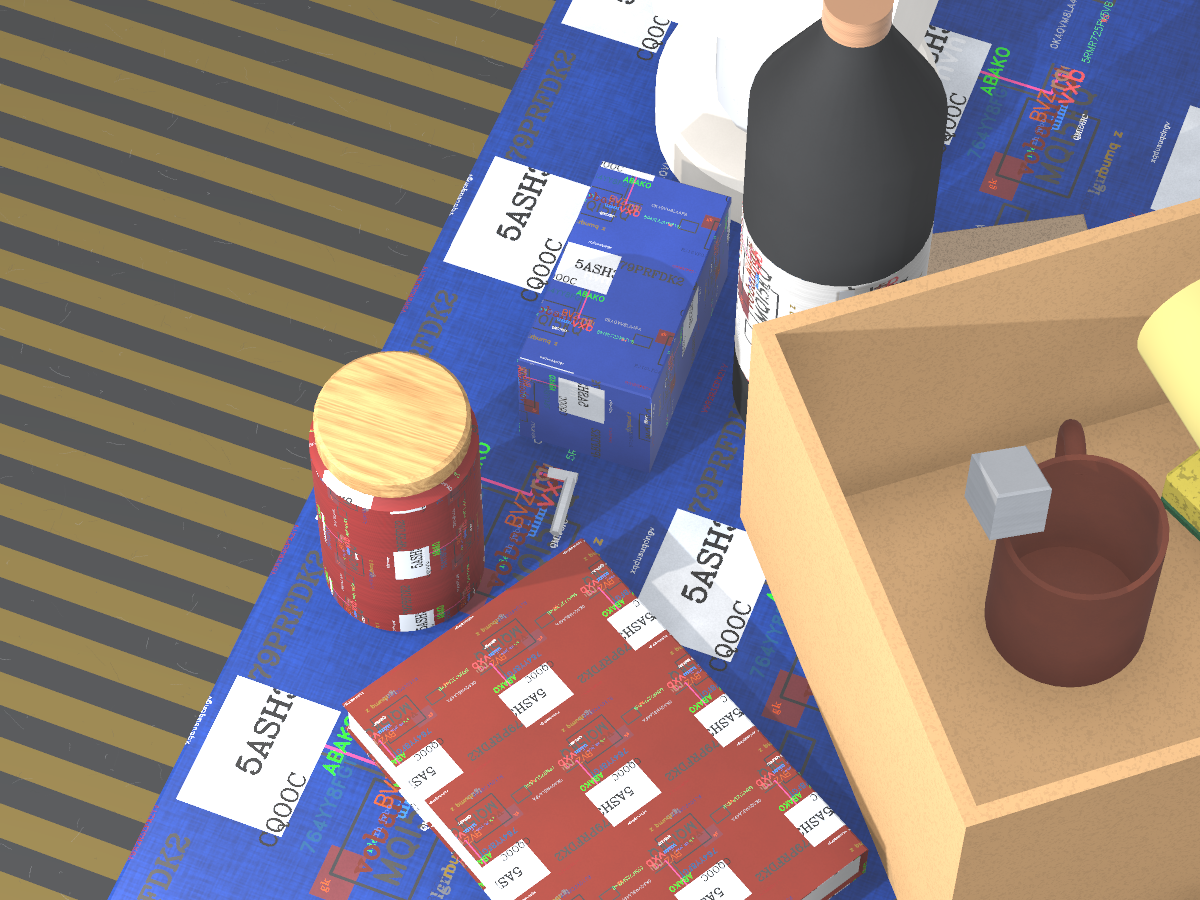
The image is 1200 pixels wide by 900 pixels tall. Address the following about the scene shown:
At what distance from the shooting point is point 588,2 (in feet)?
6.635

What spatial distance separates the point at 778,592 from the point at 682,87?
28.4 cm

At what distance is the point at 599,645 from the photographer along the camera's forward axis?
1797 millimetres

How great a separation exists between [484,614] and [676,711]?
0.337 ft

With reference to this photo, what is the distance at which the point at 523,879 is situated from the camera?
1735 millimetres

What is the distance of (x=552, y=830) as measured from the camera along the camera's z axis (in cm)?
174.8

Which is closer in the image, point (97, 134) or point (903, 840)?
point (903, 840)

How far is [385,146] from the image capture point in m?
2.768

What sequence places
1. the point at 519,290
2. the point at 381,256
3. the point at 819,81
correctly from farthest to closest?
the point at 381,256, the point at 519,290, the point at 819,81

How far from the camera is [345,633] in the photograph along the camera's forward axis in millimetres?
1828

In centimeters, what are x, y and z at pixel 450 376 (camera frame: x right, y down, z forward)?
(-6.7, -3.3, 173.9)

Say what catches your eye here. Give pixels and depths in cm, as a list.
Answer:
- jar (398, 491): 171.7 cm
- hex key (564, 497): 186.1 cm

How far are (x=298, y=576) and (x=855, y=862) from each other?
0.997 feet

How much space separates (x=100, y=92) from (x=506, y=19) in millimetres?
301

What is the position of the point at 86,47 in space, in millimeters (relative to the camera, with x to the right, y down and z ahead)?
(-375, -294, 2813)

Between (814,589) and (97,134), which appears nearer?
(814,589)

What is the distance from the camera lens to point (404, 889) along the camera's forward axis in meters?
1.760

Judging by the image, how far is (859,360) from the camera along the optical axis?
1.758m
